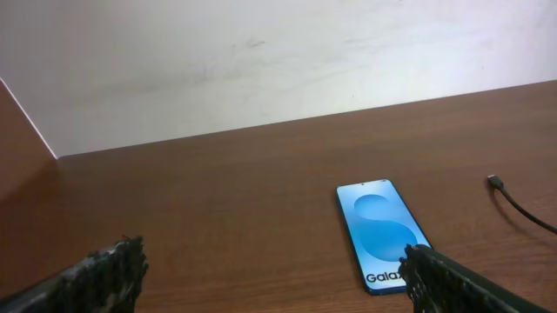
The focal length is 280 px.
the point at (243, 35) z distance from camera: 0.54m
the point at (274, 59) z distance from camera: 0.57m
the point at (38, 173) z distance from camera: 0.61m
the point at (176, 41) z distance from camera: 0.55m
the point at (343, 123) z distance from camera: 0.57m
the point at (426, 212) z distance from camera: 0.33m
